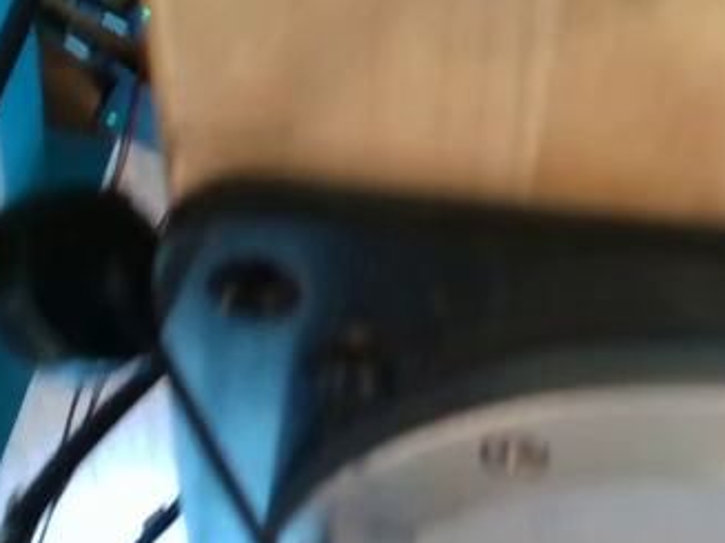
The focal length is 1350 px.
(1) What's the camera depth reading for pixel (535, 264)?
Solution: 158 millimetres.
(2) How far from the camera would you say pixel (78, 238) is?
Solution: 172 millimetres.
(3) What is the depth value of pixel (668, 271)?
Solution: 156 millimetres.
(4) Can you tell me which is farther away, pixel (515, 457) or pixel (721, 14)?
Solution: Pixel (515, 457).
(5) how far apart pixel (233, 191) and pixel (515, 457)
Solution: 48 millimetres.
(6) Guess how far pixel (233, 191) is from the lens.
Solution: 160 millimetres.
